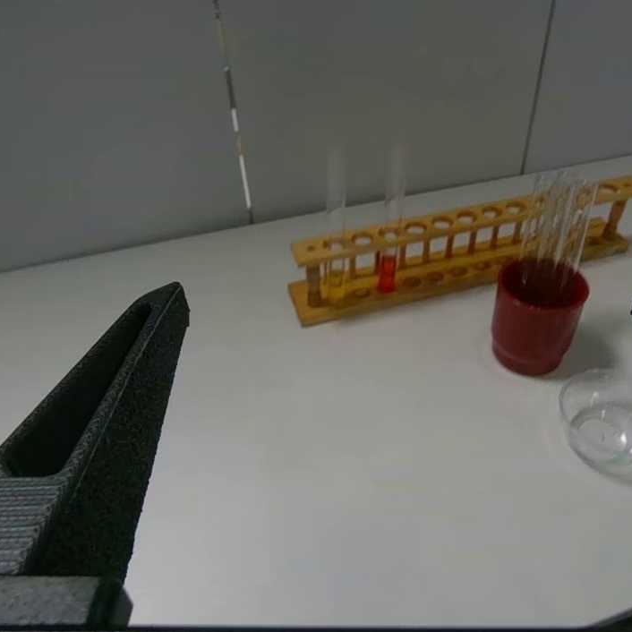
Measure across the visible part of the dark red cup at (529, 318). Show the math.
Physical size: about 7.3 cm
Edges: (494, 312), (576, 328)
Apparent size = sqrt((576 - 494)^2 + (328 - 312)^2) = 84 px
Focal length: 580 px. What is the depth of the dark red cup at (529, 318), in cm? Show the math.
Distance = focal length * physical size / apparent size = 580 * 7.3 / 84 = 50.4 cm
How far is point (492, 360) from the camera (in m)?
0.563
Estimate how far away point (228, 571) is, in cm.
41.7
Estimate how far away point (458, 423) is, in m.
0.509
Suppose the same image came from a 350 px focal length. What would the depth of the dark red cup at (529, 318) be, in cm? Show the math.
Distance = focal length * physical size / apparent size = 350 * 7.3 / 84 = 30.4 cm
